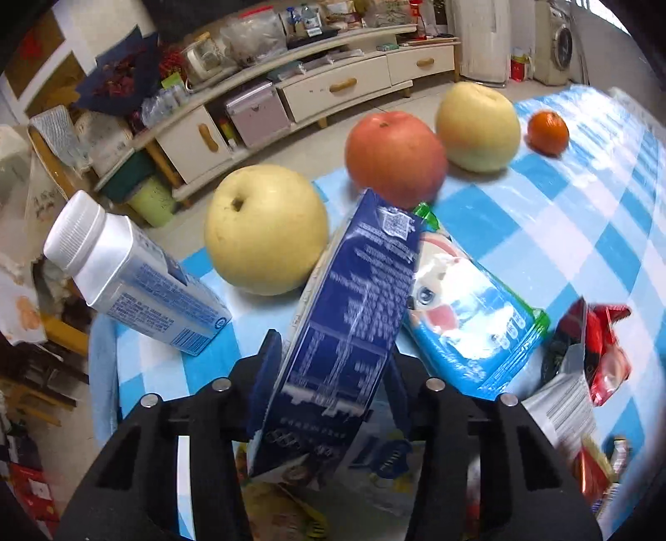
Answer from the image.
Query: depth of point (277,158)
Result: 106.0 cm or so.
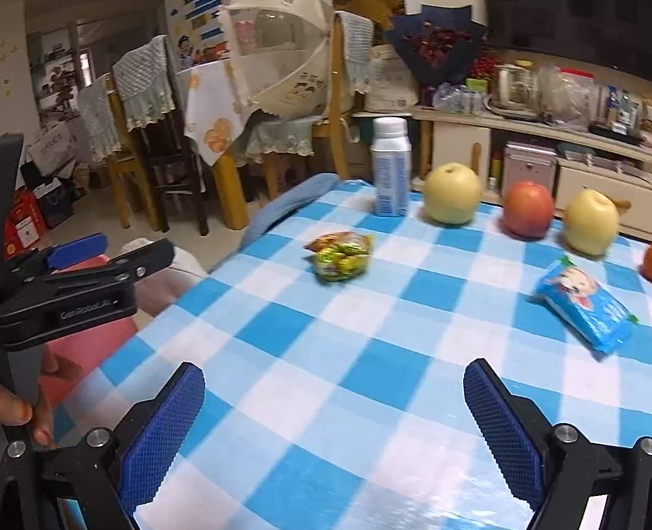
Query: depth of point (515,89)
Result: 110.2 cm or so.
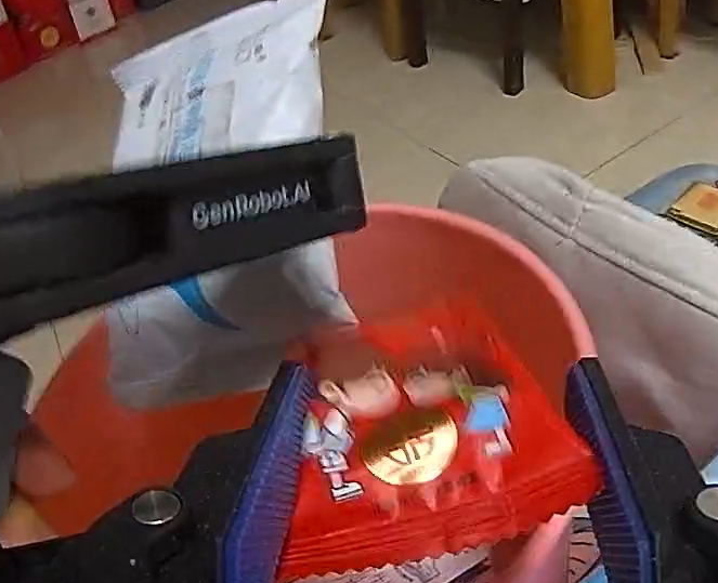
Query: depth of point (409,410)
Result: 11.6 cm or so.
